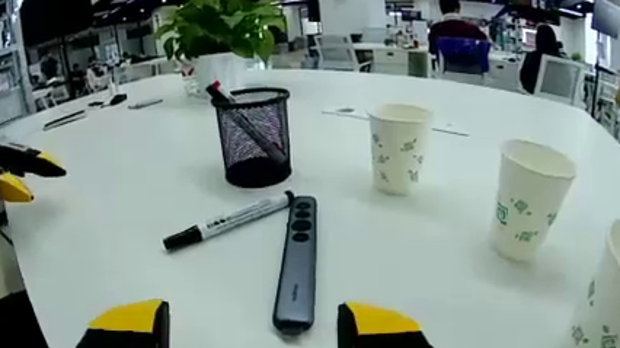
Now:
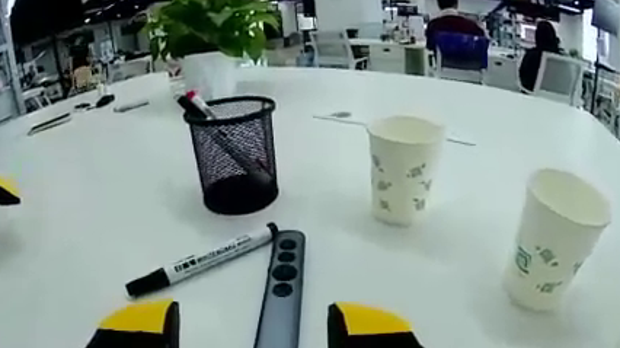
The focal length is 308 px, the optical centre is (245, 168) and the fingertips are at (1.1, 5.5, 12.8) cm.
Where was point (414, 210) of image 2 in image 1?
[409, 181]
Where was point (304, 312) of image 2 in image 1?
[319, 257]
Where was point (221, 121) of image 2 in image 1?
[244, 105]
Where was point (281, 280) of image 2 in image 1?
[299, 230]
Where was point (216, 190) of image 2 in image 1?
[237, 166]
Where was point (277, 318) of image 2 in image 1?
[297, 259]
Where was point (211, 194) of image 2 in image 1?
[233, 170]
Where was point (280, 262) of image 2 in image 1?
[297, 218]
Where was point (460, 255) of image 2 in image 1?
[451, 217]
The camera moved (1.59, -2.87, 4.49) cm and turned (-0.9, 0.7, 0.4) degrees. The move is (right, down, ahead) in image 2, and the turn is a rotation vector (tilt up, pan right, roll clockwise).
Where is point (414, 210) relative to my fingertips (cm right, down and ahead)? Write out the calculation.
In image 1: (409, 181)
Lens distortion: too large to triangulate
Depth ≈ 23.5 cm
Right of the camera ≈ 14.5 cm
Down from the camera ≈ 3.6 cm
From the fingertips = (right, down, depth) − fingertips = (14.5, 3.6, 23.5) − (1.1, 5.5, 12.8) = (13.4, -1.9, 10.7) cm
Between the fingers? no
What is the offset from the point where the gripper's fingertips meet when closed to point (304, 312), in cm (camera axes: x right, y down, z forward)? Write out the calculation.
In image 1: (319, 257)
Lens distortion: too large to triangulate
Depth ≈ 18.4 cm
Right of the camera ≈ 3.9 cm
Down from the camera ≈ 9.4 cm
From the fingertips = (right, down, depth) − fingertips = (3.9, 9.4, 18.4) − (1.1, 5.5, 12.8) = (2.8, 3.9, 5.6) cm
Between the fingers? no
